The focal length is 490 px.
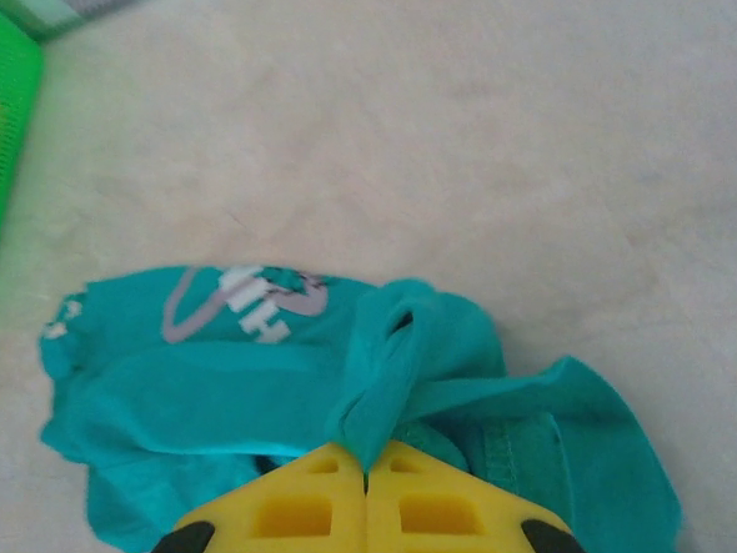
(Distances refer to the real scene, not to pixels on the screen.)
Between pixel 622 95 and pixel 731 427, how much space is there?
0.17 meters

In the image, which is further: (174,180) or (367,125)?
(174,180)

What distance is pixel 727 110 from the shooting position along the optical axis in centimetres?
24.4

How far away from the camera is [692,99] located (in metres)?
0.25

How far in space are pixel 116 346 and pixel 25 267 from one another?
0.708 feet

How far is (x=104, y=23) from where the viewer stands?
0.54 meters

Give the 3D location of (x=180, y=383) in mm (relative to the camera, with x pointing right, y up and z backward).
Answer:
(-122, -70, -314)

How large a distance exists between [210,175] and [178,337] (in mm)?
138

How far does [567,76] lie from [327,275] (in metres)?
0.19

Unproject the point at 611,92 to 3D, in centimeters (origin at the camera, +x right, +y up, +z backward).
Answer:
(13.3, 10.1, -27.1)

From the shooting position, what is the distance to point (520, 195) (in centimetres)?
28.1

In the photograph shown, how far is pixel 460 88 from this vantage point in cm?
31.5

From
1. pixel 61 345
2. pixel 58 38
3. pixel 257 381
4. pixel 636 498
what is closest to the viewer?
pixel 636 498

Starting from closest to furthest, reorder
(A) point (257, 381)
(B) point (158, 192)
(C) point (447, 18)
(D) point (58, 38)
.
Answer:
(A) point (257, 381) < (C) point (447, 18) < (B) point (158, 192) < (D) point (58, 38)

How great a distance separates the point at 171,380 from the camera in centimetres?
31.7

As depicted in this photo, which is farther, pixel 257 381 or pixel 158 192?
pixel 158 192

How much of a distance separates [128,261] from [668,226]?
402 millimetres

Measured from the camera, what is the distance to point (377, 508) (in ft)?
0.22

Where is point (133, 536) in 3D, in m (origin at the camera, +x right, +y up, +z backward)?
(-0.158, -0.174, -0.319)

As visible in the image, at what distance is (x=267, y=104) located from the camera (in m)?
0.39

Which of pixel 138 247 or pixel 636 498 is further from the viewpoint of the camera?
pixel 138 247

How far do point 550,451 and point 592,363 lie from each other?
63 mm

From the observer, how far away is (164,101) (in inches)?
17.89
